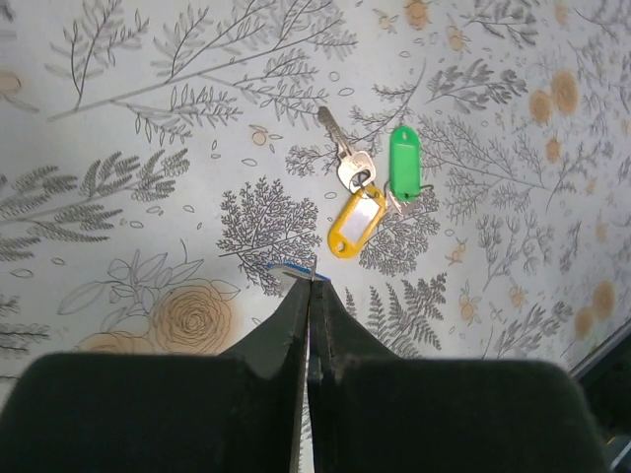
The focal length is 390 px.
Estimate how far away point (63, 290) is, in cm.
16.3
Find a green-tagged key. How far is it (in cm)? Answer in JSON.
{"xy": [406, 152], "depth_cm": 24.7}
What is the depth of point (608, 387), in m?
0.355
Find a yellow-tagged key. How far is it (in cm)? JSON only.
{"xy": [351, 231], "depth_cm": 22.8}
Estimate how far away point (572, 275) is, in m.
0.346
